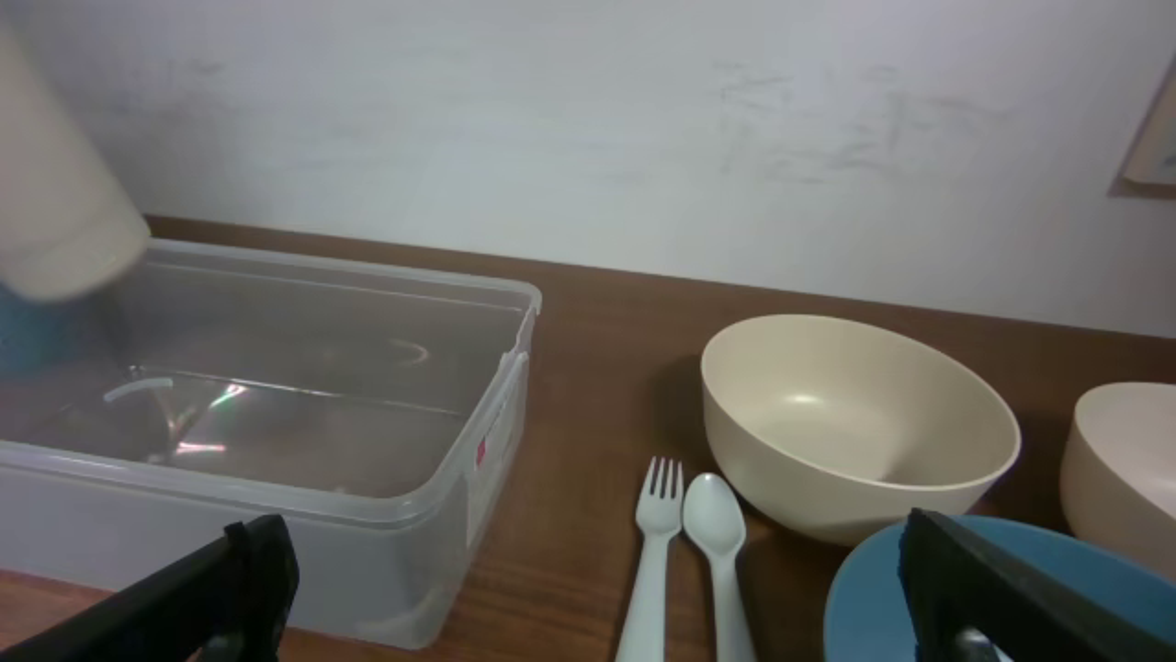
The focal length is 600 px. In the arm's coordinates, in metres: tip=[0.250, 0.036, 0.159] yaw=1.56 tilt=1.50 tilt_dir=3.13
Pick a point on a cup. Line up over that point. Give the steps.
Cup: at (54, 184)
Where the gripper would land: below the picture
Offset right in the picture: about -0.249 m
Offset up in the picture: about 0.205 m
Picture right, in the arm's axes = (cos(yaw), sin(yaw)) = (cos(1.56), sin(1.56)) = (0.011, 1.000)
Picture up, in the arm's axes = (-sin(yaw), cos(yaw)) = (-1.000, 0.011)
Move = offset right * picture right + offset up * picture up = -0.249 * (0.011, 1.000) + 0.205 * (-1.000, 0.011) = (-0.208, -0.247) m
Goal = tip + move = (0.250, 0.036) + (-0.208, -0.247) = (0.042, -0.211) m
Distance to move = sqrt((-0.208)^2 + (-0.247)^2) = 0.323 m
Lined up already (within 0.02 m)? 0.323 >= 0.02, so no
